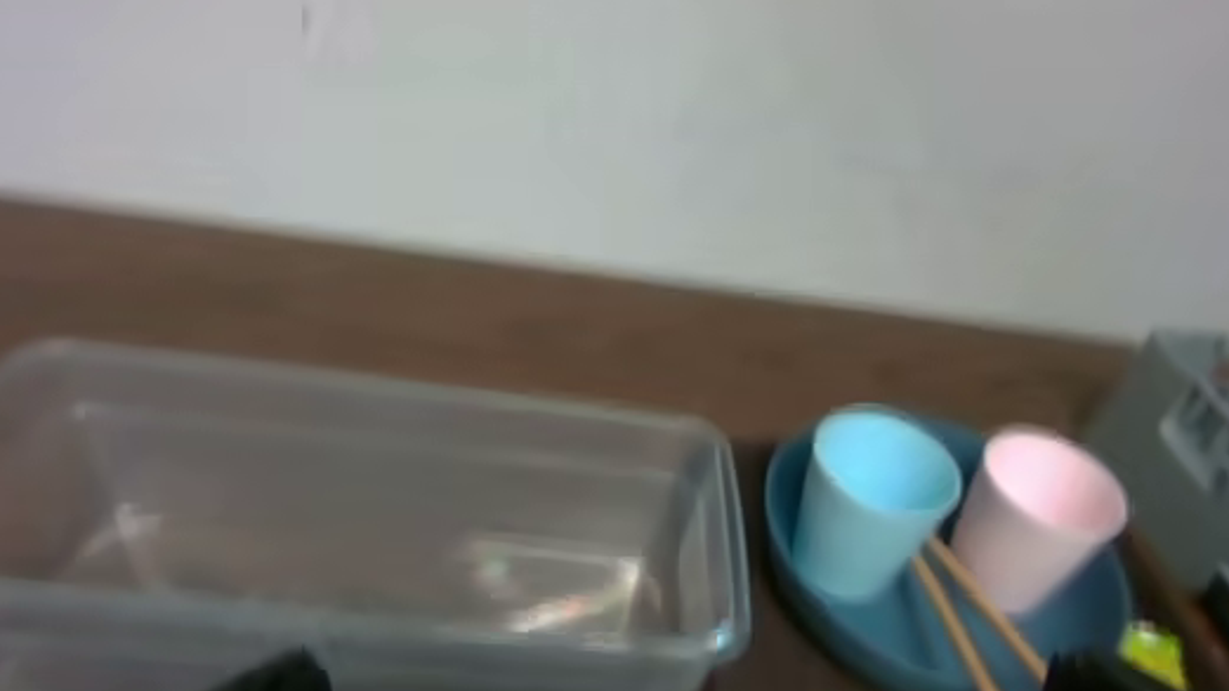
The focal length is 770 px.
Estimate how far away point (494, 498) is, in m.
0.399
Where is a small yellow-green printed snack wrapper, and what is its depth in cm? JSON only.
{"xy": [1159, 640], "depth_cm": 42.8}
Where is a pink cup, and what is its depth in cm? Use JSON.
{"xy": [1034, 541], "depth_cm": 38.4}
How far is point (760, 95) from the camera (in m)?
0.594
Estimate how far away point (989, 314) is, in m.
0.732
